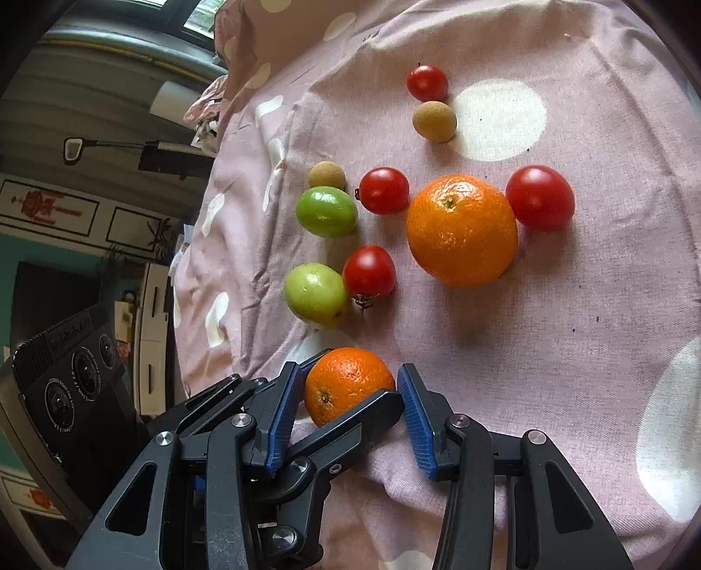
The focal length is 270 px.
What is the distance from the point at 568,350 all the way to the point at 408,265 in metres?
0.090

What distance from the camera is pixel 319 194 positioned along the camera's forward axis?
0.501ft

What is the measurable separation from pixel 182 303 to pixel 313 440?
0.385 m

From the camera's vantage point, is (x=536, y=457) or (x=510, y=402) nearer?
(x=536, y=457)

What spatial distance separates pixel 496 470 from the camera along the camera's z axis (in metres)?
0.062

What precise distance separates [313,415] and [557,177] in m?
0.145

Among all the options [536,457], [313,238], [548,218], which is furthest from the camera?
[313,238]

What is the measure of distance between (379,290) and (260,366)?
0.334 ft

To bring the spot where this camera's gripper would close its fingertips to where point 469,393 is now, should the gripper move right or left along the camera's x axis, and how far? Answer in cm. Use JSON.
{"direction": "right", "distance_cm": 5.1}

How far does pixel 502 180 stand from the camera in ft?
0.357

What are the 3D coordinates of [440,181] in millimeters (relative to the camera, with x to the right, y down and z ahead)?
(35, -46, 92)

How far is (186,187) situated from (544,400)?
2.097 meters

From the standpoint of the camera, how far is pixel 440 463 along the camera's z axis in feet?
0.207

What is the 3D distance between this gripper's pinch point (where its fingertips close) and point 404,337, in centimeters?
3.2

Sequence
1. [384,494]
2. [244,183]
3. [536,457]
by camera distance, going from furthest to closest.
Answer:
[244,183]
[384,494]
[536,457]

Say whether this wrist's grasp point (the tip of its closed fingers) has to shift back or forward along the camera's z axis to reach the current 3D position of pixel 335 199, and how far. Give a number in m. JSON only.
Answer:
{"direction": "forward", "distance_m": 0.020}

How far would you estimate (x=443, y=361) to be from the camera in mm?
117

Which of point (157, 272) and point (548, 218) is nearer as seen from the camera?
point (548, 218)

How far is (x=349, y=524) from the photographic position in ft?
0.374

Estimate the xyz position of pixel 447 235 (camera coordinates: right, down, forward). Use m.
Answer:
(0.033, -0.022, 0.086)

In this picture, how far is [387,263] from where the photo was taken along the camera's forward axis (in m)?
0.130

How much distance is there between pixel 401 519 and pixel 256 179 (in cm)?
32.4

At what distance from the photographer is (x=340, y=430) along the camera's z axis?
90 mm

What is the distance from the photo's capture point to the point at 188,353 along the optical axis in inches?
13.01

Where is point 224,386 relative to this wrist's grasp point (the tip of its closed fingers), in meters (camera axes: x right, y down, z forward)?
(-0.077, 0.015, 0.017)

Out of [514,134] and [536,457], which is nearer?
[536,457]

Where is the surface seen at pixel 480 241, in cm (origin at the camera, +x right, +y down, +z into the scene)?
(4.4, -2.0, 8.2)
